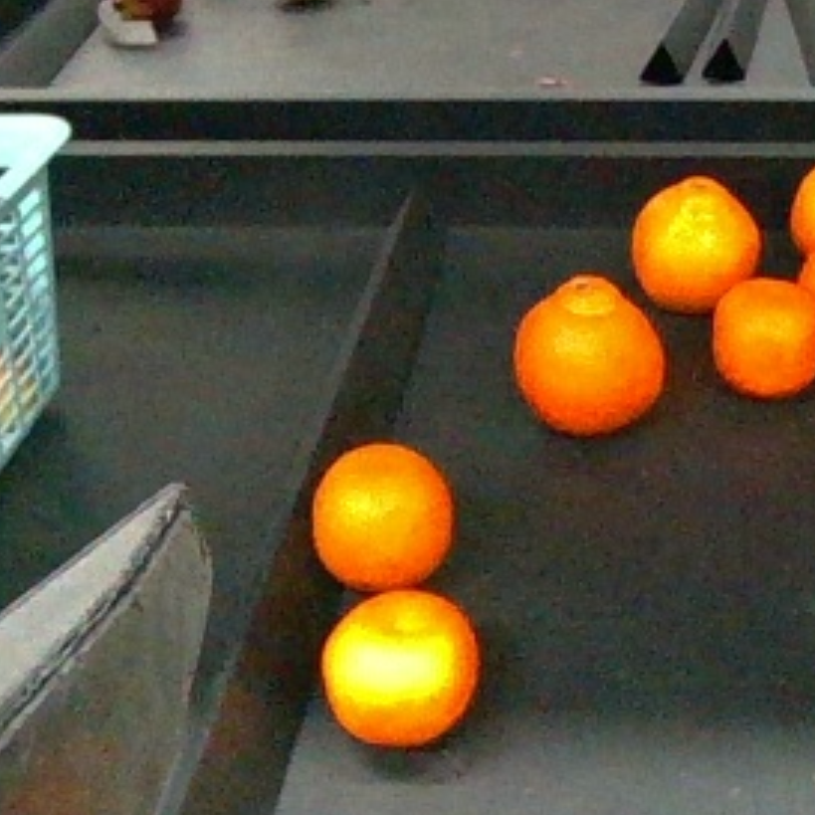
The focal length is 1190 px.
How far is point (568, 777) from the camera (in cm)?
56.2
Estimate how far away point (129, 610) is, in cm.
8.6
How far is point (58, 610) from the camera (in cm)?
8.2
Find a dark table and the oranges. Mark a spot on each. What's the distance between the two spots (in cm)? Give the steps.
Dark table: at (813, 717), depth ≈ 58.9 cm
Oranges: at (589, 359), depth ≈ 74.4 cm
Offset in the image plane ≈ 19.7 cm
Depth offset = 74.4 - 58.9 = 15.5 cm
Total distance = sqrt(offset in the image plane^2 + depth offset^2) = sqrt(19.7^2 + 15.5^2) = 25.1 cm
